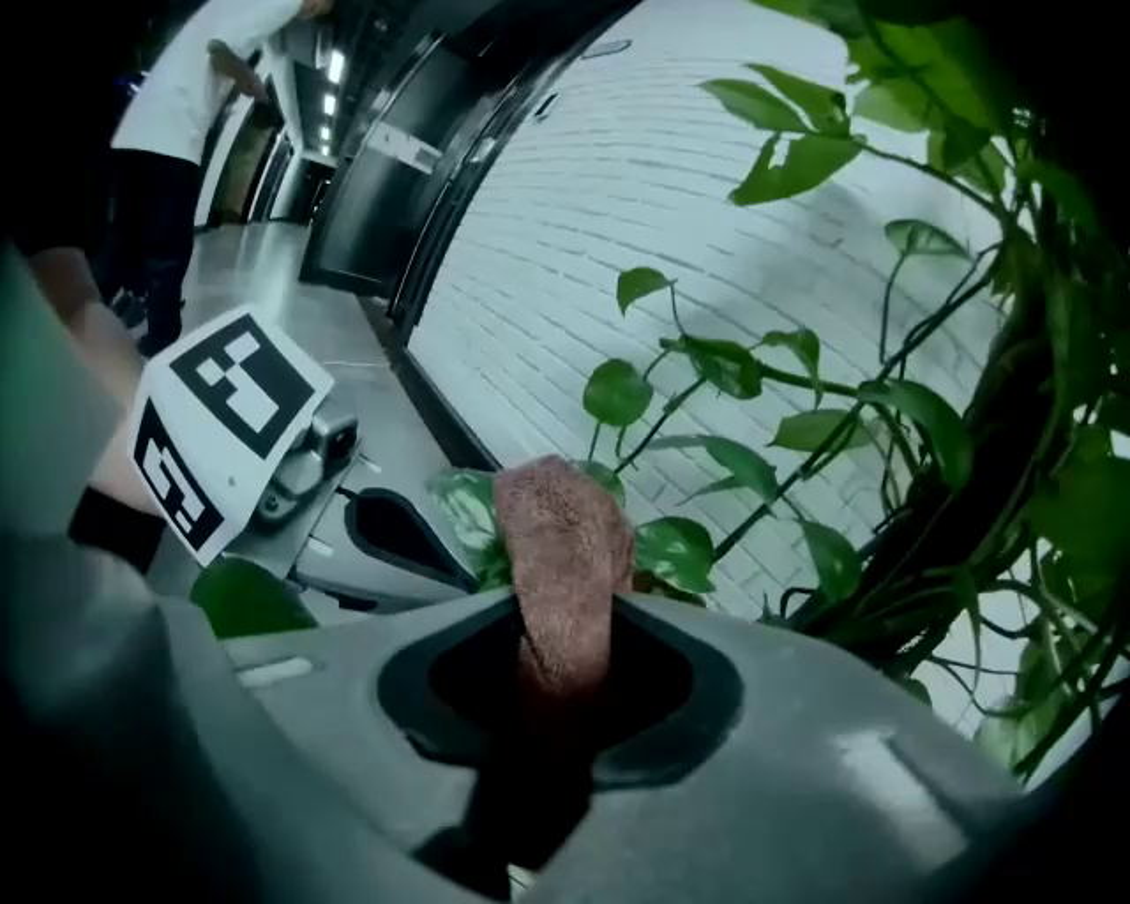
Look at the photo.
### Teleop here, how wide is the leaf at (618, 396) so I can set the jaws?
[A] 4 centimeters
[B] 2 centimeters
A

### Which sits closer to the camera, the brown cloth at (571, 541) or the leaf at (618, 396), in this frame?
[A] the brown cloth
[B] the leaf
A

